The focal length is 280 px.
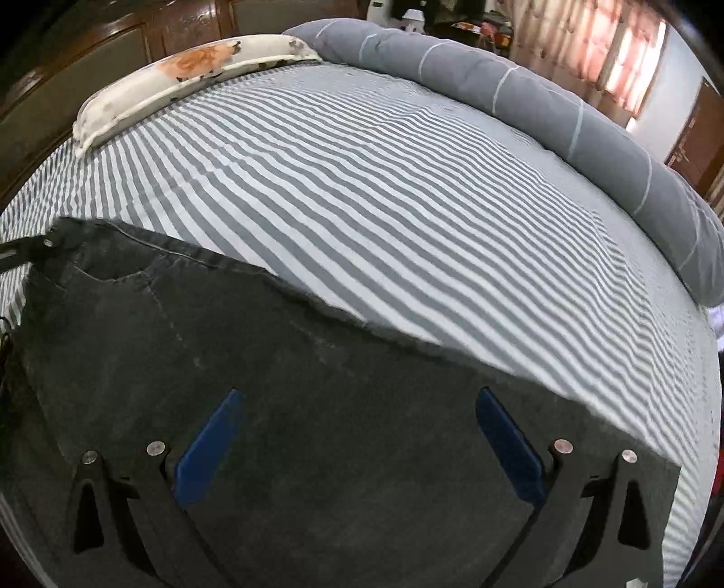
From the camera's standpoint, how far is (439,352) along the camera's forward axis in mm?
180

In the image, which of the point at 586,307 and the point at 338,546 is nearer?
the point at 338,546

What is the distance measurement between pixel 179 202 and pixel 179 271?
0.096 metres

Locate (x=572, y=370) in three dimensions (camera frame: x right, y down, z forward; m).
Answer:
(0.185, 0.055, 0.187)

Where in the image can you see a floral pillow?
(190, 68)

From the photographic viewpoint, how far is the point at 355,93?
41.5cm

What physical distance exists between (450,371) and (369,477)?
0.085m

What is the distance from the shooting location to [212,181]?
24.0 cm

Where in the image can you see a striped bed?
[362,181]

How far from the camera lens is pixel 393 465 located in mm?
141

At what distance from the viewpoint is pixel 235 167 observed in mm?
254

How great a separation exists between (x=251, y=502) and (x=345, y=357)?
4.18 inches

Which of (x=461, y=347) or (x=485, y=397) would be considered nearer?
(x=485, y=397)

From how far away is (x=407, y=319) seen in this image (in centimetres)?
19.1

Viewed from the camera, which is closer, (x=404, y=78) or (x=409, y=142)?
(x=409, y=142)

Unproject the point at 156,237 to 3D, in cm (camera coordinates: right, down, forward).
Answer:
(-17.8, -6.1, 19.1)

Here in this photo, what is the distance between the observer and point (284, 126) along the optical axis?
0.313 metres

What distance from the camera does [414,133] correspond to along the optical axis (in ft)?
1.122

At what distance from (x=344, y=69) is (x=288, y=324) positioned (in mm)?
715
